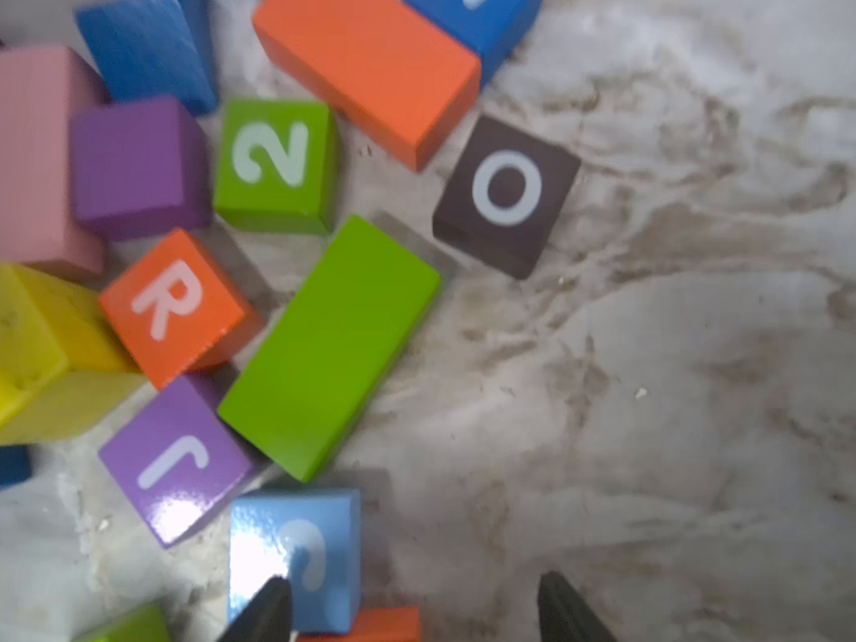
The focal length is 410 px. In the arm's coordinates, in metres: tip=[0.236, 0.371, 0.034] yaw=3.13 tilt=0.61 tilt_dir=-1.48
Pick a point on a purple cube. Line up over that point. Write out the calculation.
Purple cube: pixel (136, 145)
Where the gripper would land: (423, 573)
Gap right in the picture ≈ -0.077 m
Gap up in the picture ≈ 0.106 m
Picture right, in the arm's axes = (cos(yaw), sin(yaw)) = (cos(3.13), sin(3.13)) = (-1.000, 0.012)
Picture up, in the arm's axes = (-sin(yaw), cos(yaw)) = (-0.012, -1.000)
Move = gap right · picture right + gap up · picture up = -0.077 · (-1.000, 0.012) + 0.106 · (-0.012, -1.000) = (0.076, -0.107) m
New position = tip + move = (0.236, 0.371) + (0.076, -0.107) = (0.312, 0.264) m
Length of the move = √(0.076² + (-0.107)²) = 0.131 m
Lined up already (within 0.02 m)? 0.131 ≥ 0.02, so no
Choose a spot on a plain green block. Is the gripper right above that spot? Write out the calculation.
Plain green block: pixel (300, 393)
Where the gripper would land: (423, 573)
Gap right in the picture ≈ -0.031 m
Gap up in the picture ≈ 0.044 m
Picture right, in the arm's axes = (cos(yaw), sin(yaw)) = (cos(3.13), sin(3.13)) = (-1.000, 0.012)
Picture up, in the arm's axes = (-sin(yaw), cos(yaw)) = (-0.012, -1.000)
Move = gap right · picture right + gap up · picture up = -0.031 · (-1.000, 0.012) + 0.044 · (-0.012, -1.000) = (0.030, -0.044) m
New position = tip + move = (0.236, 0.371) + (0.030, -0.044) = (0.266, 0.327) m
Length of the move = √(0.030² + (-0.044)²) = 0.053 m
Lined up (within 0.02 m)? 0.053 ≥ 0.02, so no
